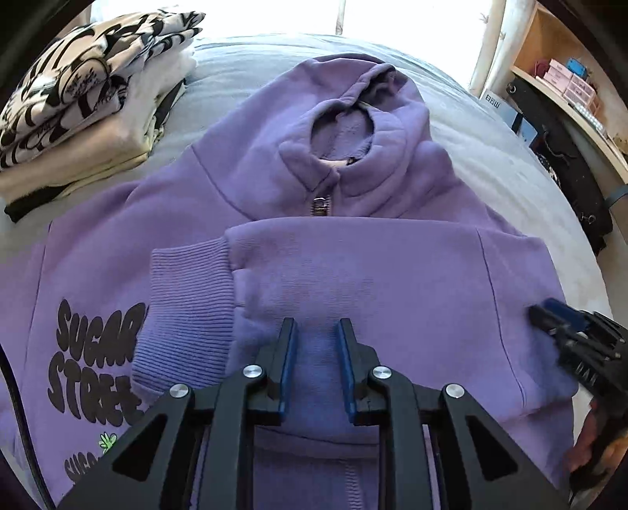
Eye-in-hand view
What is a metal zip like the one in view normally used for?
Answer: Opening and closing clothing
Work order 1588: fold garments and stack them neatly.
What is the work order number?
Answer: 1588
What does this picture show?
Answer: A gripper is held over a partly folded purple sweatshirt lying on a bed, with a stack of folded fabric nearby and another gripper at the right.
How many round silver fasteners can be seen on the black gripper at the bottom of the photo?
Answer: Four
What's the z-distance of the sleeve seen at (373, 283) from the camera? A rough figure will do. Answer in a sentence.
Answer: From where the picture was taken, the sleeve seen at (373, 283) is about 13 centimetres away.
